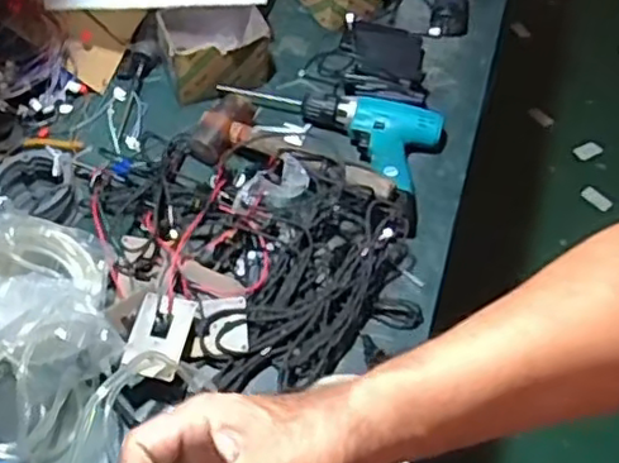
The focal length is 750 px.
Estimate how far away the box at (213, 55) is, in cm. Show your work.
Edge pixels: (159, 44), (271, 44)
Real size ≈ 16.3 cm
Size in pixels = 271 - 159 = 112 px
Depth = focal length * real size / size in pixels = 750 * 16.3 / 112 = 109.2 cm
